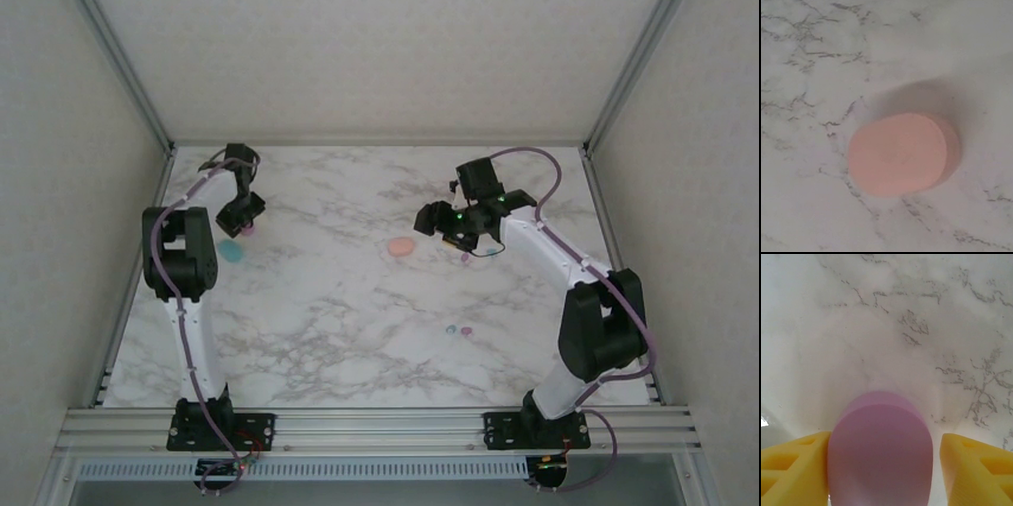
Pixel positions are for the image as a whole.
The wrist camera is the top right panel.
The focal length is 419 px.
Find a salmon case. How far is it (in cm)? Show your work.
Location: (899, 153)
Opposite edges: (848, 166), (959, 141)
Size in the image = √((959 − 848)² + (166 − 141)²) = 114 px
Physical size ≈ 6.0 cm
Distance from the camera = focal length × physical size / size in the image = 419 × 6.0 / 114 = 22.1 cm
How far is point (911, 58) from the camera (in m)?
0.226
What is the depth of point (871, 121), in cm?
24.5
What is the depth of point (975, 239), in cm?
22.0
